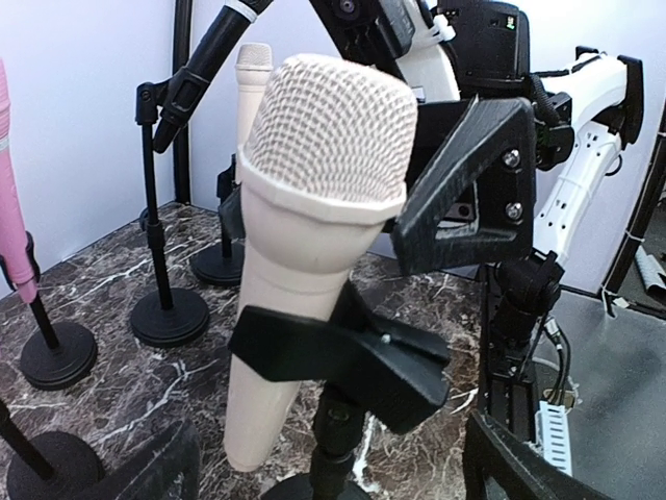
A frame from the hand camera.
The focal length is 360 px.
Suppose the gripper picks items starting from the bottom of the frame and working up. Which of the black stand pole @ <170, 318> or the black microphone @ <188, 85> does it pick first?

the black stand pole

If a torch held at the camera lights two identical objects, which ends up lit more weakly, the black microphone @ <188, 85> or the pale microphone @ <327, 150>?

the black microphone

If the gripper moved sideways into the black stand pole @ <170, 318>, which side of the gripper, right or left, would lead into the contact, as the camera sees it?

left

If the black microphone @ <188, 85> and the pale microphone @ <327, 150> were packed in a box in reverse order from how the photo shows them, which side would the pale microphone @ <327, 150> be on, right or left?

left

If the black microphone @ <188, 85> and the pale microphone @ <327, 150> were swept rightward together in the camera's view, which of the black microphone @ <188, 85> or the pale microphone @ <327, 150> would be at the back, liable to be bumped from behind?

the black microphone

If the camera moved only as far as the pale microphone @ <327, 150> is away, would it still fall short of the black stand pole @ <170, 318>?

yes

